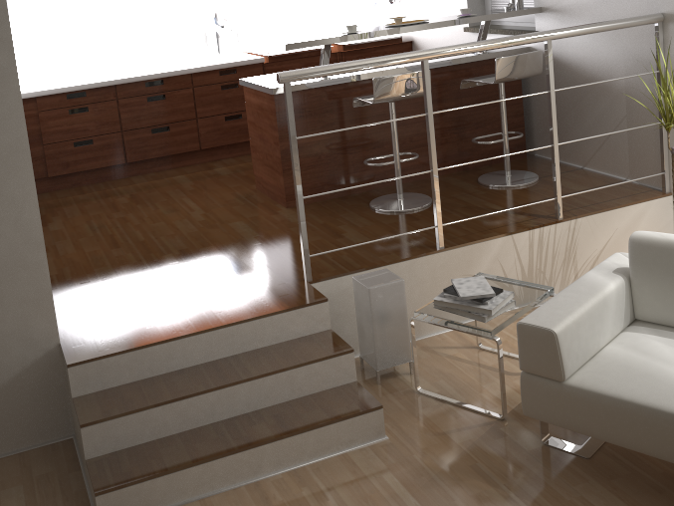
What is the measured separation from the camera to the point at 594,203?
5.15m

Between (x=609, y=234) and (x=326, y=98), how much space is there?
1884mm

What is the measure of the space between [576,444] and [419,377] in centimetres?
86

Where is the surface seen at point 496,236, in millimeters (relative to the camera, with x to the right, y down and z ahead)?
(850, -96, 4787)

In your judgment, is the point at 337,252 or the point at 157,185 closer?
the point at 337,252

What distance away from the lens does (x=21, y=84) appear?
272 inches

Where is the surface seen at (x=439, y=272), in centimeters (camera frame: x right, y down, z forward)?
(53, 9, 470)

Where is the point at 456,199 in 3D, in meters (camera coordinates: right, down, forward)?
(0.74, -0.33, 5.48)

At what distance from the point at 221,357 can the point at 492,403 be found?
47.9 inches

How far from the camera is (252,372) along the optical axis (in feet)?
12.8

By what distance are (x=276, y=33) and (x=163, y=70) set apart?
1.29 metres

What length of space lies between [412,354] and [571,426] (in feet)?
2.96

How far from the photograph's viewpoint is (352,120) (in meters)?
5.67

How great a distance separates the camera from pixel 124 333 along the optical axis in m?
4.01

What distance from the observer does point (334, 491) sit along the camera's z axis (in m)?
3.58

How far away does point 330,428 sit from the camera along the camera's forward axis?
3.76m

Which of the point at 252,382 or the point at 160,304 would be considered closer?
the point at 252,382

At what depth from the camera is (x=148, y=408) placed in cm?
368

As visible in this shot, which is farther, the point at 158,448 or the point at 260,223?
the point at 260,223

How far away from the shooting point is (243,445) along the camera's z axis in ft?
11.9

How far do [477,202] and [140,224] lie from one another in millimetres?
2129

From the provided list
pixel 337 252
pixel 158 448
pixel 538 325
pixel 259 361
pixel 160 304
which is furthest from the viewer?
pixel 337 252

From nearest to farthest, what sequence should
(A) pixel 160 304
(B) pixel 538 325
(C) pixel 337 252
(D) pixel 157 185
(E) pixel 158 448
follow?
(B) pixel 538 325 → (E) pixel 158 448 → (A) pixel 160 304 → (C) pixel 337 252 → (D) pixel 157 185
